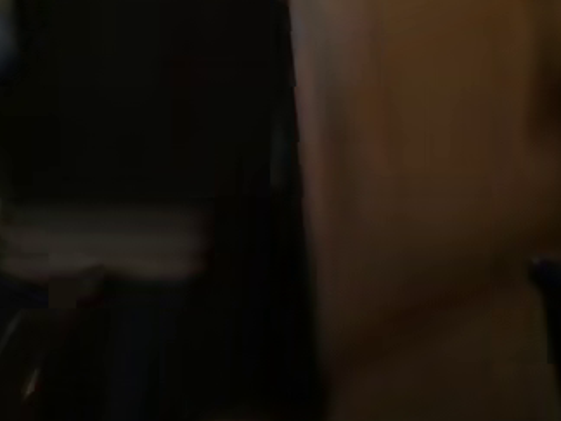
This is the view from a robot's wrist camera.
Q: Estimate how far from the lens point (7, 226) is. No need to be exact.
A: approx. 99 cm
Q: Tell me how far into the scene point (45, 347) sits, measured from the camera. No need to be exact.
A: approx. 8 cm
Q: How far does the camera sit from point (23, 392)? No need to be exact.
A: approx. 7 cm
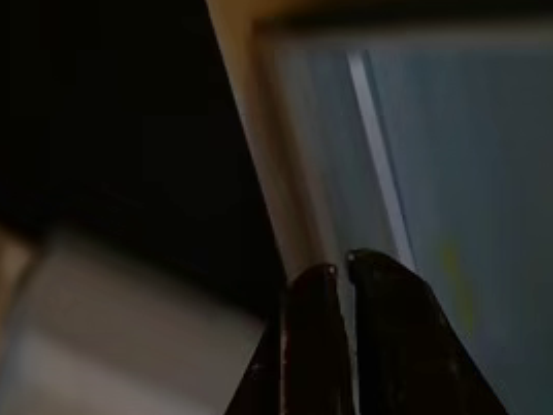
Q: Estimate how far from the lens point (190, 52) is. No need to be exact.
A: approx. 92 cm
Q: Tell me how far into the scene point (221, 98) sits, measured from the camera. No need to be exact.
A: approx. 93 cm
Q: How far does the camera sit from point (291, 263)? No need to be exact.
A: approx. 98 cm
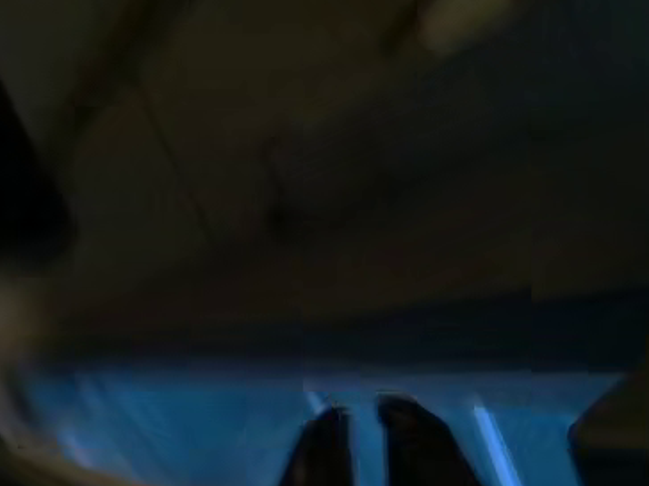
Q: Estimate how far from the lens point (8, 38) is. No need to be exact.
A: approx. 95 cm
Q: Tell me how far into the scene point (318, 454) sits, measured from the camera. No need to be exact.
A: approx. 8 cm
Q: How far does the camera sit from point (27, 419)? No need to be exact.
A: approx. 88 cm
